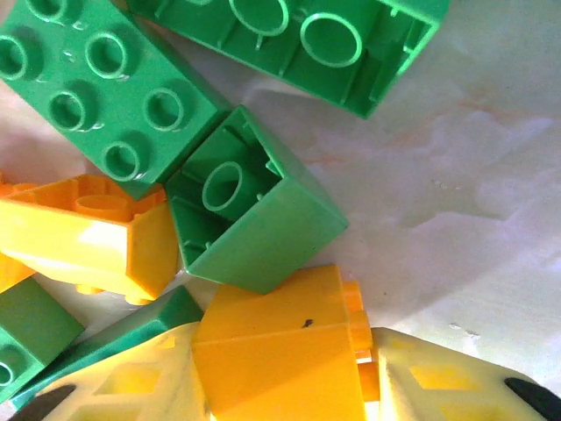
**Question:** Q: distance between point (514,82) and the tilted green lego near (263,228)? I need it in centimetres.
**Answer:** ~7.5 centimetres

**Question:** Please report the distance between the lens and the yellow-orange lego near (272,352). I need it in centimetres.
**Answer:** ~7.7 centimetres

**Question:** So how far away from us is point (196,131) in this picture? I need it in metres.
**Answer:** ~0.078 metres

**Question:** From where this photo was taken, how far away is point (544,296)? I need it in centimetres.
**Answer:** ~10.3 centimetres

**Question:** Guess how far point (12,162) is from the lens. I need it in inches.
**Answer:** ~4.1 inches

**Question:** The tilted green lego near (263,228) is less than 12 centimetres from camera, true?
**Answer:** Yep

